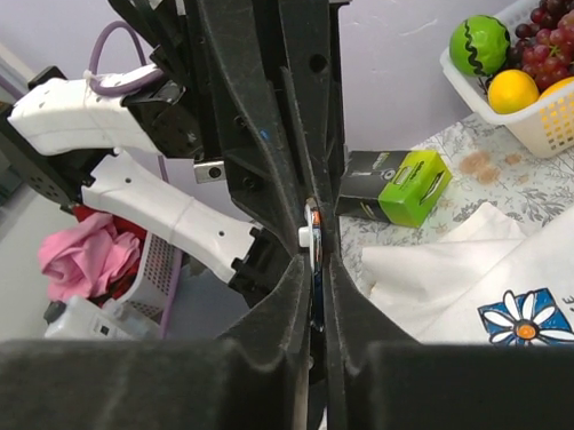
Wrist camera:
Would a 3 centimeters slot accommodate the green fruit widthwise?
no

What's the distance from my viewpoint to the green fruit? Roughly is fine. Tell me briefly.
Maybe 59 centimeters.

